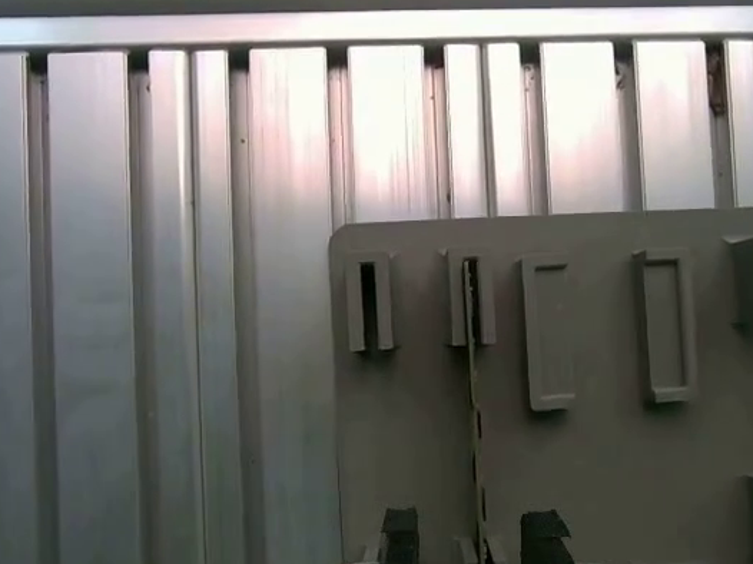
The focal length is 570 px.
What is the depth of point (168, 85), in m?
0.227
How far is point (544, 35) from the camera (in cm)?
23.4
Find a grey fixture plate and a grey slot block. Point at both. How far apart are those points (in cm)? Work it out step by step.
Grey fixture plate: at (663, 400), depth: about 21.2 cm
Grey slot block: at (660, 268), depth: about 21.6 cm
Difference across the image: about 5.0 cm
Depth difference = 21.6 - 21.2 = 0.4 cm
Straight-line distance = sqrt(difference across the image^2 + depth difference^2) = sqrt(5.0^2 + 0.4^2) = 5.0 cm
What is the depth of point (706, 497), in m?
0.223
